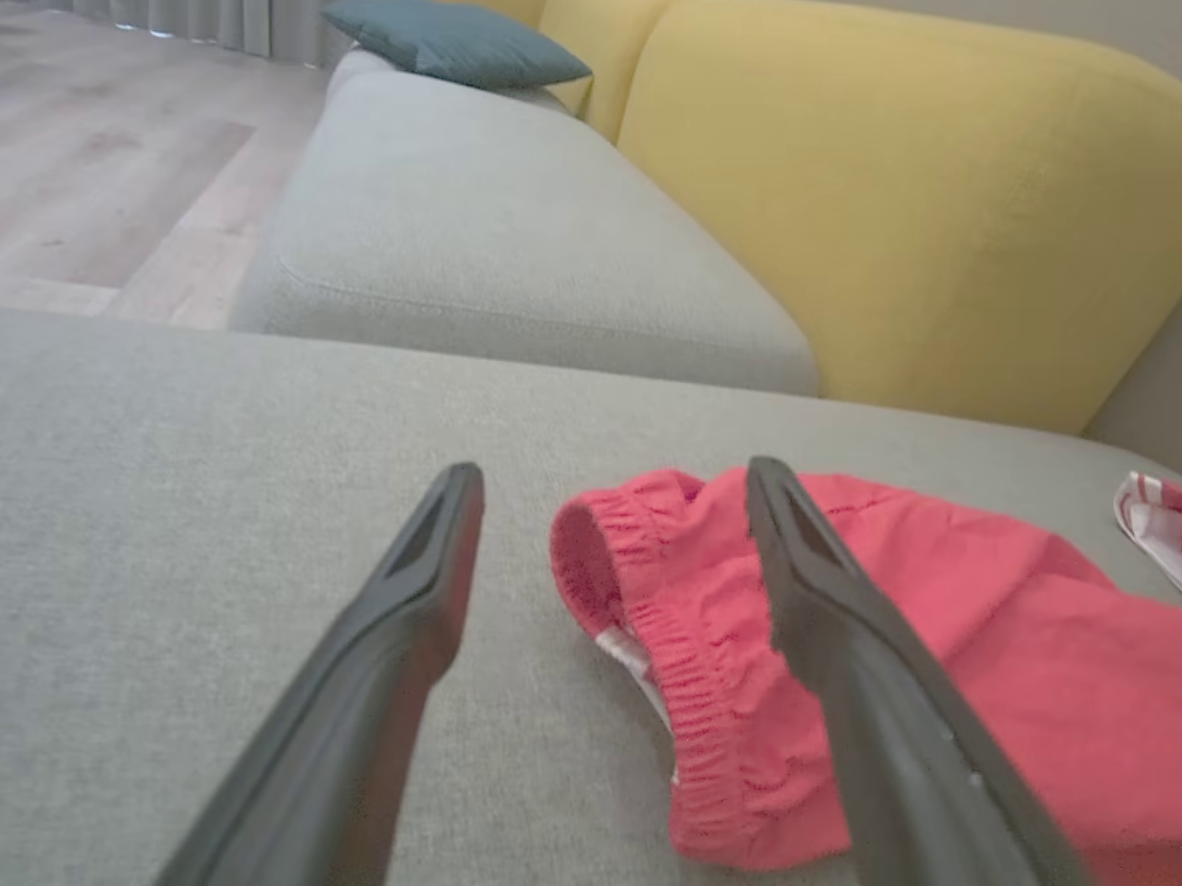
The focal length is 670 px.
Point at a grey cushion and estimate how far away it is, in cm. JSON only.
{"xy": [474, 238], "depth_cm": 62.2}
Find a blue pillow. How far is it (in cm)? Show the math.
Location: (454, 43)
Endpoints: (323, 12), (590, 71)
Span in the image = √((590 − 323)² + (71 − 12)²) = 273 px
Physical span ≈ 65.2 cm
Depth = focal length × physical span / span in the image = 670 × 65.2 / 273 = 160.0 cm
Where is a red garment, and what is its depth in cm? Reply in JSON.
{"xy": [1173, 717], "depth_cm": 20.3}
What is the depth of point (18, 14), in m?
2.524
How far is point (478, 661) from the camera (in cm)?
21.7
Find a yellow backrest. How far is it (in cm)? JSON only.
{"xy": [954, 177], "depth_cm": 61.9}
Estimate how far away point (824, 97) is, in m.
0.824
